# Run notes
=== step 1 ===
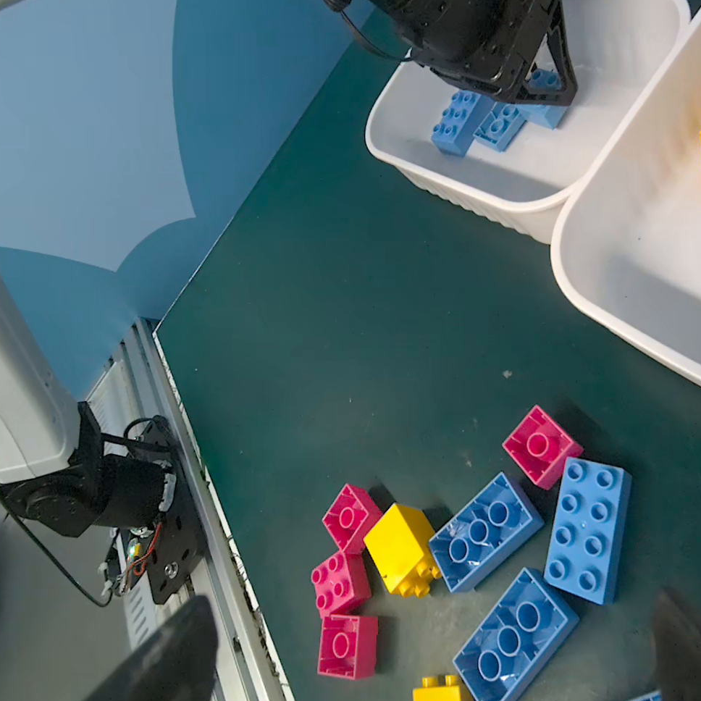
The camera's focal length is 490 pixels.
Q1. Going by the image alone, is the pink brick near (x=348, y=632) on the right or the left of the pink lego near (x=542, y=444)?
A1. left

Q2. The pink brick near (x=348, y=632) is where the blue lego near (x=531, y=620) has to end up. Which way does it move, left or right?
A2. left

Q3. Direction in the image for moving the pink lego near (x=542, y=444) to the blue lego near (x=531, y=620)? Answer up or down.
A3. down

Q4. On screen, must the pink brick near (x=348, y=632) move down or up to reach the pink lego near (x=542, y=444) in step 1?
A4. up

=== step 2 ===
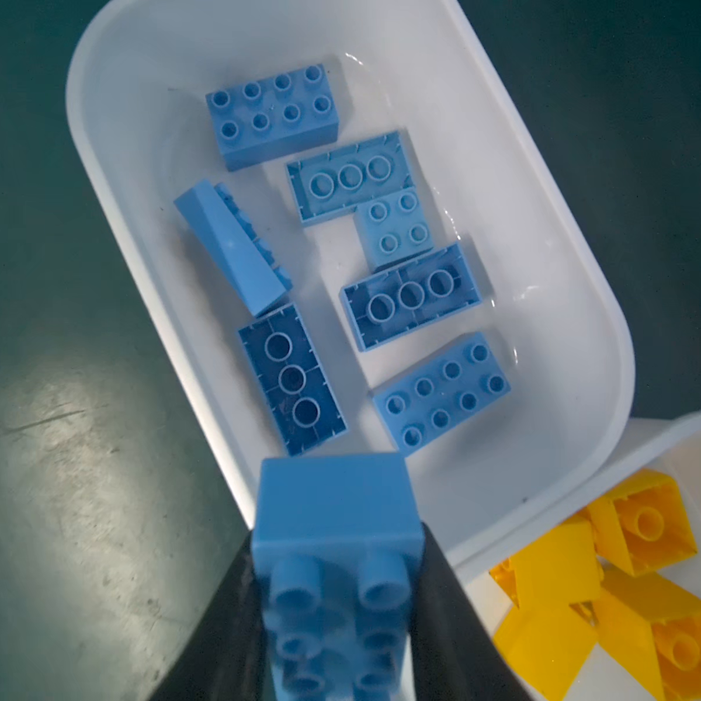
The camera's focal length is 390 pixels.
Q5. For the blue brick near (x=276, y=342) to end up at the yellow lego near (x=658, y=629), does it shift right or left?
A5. right

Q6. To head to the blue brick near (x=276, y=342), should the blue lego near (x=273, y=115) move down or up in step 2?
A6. down

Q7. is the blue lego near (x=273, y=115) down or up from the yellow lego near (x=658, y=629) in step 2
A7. up

